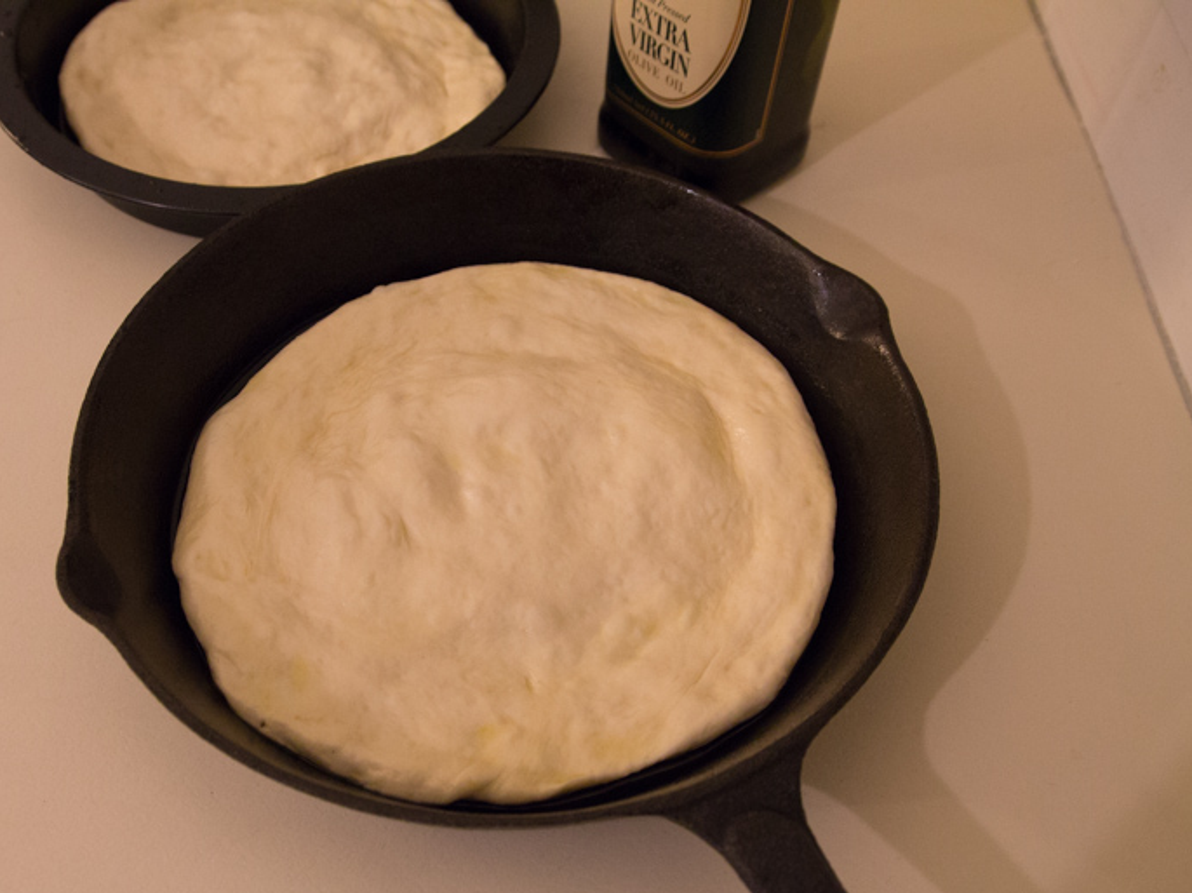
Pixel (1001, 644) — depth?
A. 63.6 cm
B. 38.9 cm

B

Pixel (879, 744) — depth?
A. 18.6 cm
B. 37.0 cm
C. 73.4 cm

B

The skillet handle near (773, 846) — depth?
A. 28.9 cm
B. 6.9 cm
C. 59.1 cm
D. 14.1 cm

A

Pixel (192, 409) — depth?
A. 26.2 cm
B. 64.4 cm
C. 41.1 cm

C

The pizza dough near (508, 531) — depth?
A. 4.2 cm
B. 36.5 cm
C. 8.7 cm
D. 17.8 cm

B

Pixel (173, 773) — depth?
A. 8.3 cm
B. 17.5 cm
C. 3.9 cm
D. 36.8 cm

D

